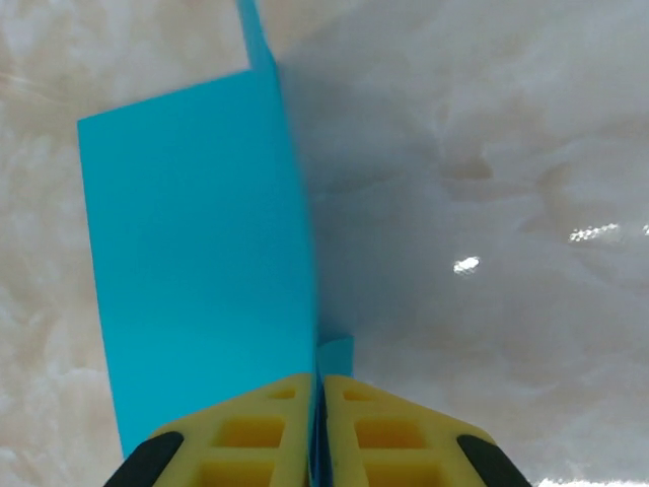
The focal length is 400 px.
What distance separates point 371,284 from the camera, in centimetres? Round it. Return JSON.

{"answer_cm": 13}

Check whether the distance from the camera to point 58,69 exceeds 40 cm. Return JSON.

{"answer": false}

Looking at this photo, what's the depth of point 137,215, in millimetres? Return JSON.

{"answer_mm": 165}

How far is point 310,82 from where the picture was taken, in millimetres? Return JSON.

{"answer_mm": 135}

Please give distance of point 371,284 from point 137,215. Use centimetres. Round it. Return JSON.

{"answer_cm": 10}

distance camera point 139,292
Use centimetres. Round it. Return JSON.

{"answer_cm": 17}

